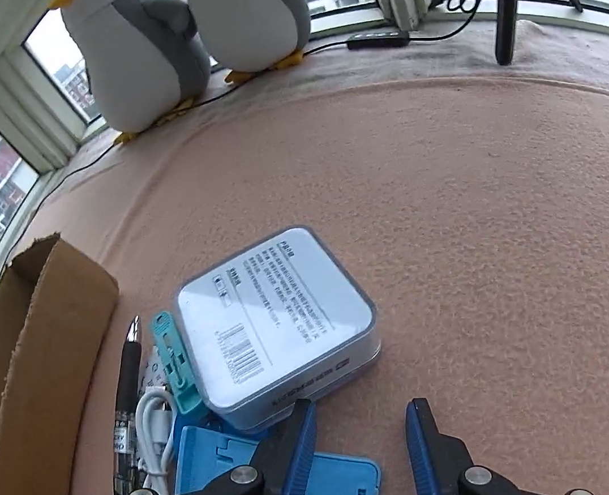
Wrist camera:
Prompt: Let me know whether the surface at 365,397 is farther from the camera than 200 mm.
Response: no

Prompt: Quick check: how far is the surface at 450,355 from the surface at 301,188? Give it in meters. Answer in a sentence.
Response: The vector from the surface at 450,355 to the surface at 301,188 has a length of 0.133 m.

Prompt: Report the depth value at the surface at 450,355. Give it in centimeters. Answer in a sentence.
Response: The surface at 450,355 sits 12.0 cm from the camera.

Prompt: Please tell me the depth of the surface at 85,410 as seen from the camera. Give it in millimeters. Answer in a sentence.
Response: The surface at 85,410 lies at roughly 184 mm from the camera.

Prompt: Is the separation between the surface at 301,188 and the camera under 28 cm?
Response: yes

